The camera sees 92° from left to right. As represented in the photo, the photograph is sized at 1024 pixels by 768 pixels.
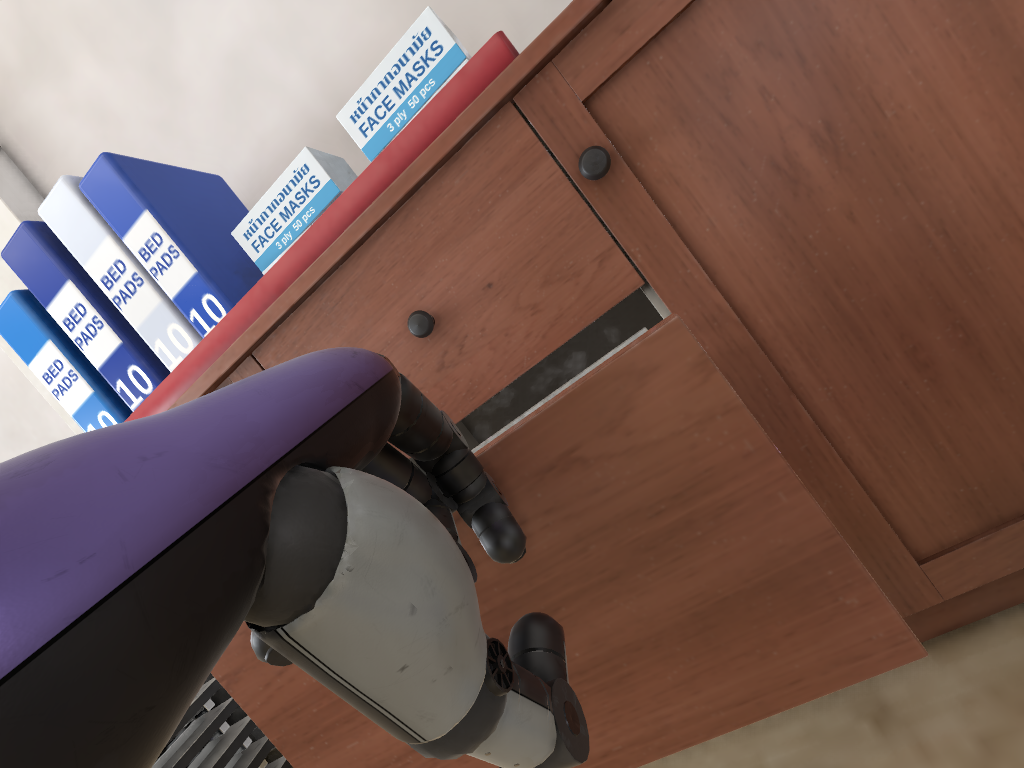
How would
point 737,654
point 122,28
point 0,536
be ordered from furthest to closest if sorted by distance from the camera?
point 122,28 > point 737,654 > point 0,536

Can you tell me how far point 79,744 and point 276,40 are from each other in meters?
1.268

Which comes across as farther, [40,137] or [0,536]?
[40,137]

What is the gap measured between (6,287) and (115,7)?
690mm

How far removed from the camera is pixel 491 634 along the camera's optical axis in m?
0.355

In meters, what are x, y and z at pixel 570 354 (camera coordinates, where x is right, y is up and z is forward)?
(0.119, 0.060, 1.000)

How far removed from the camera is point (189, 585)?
0.284 feet

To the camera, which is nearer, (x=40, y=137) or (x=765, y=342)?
(x=765, y=342)

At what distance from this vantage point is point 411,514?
0.135 metres

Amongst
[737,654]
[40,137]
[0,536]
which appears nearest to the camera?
[0,536]

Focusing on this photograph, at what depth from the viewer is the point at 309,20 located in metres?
0.978

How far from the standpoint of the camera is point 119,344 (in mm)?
821

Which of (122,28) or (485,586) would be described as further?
(122,28)

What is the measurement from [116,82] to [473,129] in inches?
42.07

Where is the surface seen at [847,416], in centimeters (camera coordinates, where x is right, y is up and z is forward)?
(38.6, -3.7, 56.4)

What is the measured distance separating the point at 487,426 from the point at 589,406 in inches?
31.03

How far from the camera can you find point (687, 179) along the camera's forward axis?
21.21 inches

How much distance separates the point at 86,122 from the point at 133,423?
150.0 centimetres

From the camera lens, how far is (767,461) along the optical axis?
285 millimetres

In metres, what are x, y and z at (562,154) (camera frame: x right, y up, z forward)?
(0.057, 0.258, 0.551)

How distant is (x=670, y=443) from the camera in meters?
0.294

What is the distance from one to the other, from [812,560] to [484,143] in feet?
1.690

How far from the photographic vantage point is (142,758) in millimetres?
79
